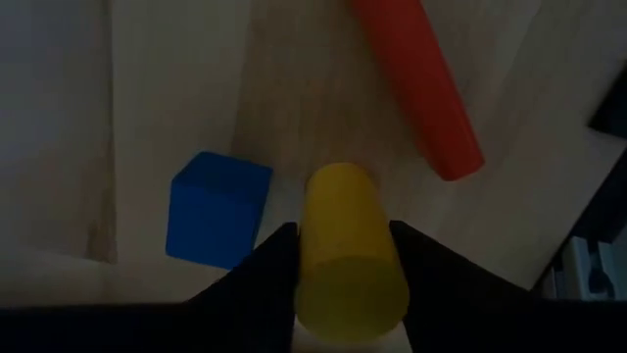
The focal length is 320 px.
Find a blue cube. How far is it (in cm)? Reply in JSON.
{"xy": [218, 192], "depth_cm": 9.9}
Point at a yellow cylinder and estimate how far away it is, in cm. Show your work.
Pixel: (351, 290)
Endpoints: (301, 252), (396, 252)
Span in pixels = 396 − 301 = 95 px
Actual span ≈ 2.4 cm
Distance = focal length × actual span / span in pixels = 320 × 2.4 / 95 = 8.1 cm
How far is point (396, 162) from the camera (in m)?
0.124
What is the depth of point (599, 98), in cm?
11.3
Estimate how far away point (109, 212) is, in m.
0.135
